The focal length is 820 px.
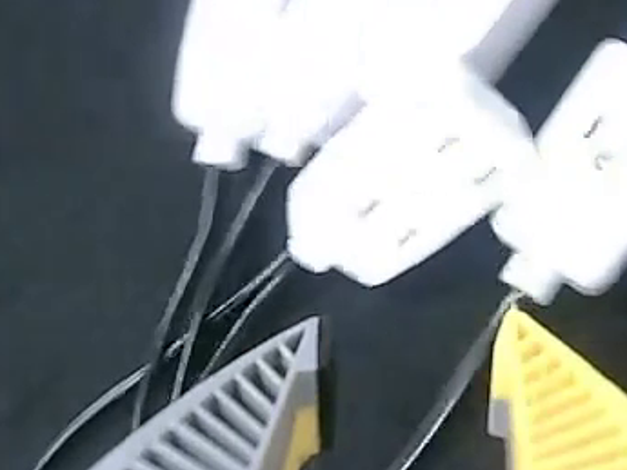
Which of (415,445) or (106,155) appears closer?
(415,445)

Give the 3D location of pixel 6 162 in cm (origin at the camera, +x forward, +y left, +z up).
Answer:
(22.9, 8.3, 2.0)

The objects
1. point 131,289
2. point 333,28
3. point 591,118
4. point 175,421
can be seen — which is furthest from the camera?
point 131,289

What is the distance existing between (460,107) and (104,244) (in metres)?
0.100

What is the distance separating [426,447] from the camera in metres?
0.182

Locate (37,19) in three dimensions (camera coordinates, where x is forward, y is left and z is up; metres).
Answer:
(0.236, 0.077, 0.060)

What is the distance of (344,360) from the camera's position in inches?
7.52

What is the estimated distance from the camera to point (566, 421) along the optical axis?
106 mm

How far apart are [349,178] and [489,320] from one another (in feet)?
0.145

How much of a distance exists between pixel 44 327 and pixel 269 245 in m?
0.063

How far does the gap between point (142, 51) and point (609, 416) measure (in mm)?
161

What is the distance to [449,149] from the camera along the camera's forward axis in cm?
17.3

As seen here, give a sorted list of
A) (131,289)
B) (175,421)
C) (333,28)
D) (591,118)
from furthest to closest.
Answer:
1. (131,289)
2. (333,28)
3. (591,118)
4. (175,421)

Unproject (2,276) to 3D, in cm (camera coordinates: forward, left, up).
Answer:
(22.3, 8.1, -1.1)

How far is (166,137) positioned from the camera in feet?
0.708

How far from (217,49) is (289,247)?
49mm

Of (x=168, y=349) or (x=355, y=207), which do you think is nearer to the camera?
(x=355, y=207)

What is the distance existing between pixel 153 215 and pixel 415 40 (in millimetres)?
81

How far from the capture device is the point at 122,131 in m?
0.220

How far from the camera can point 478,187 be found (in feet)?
0.561

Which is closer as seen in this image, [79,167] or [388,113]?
[388,113]

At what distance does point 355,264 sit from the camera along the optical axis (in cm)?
18.2

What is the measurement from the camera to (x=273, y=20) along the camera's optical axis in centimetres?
18.7
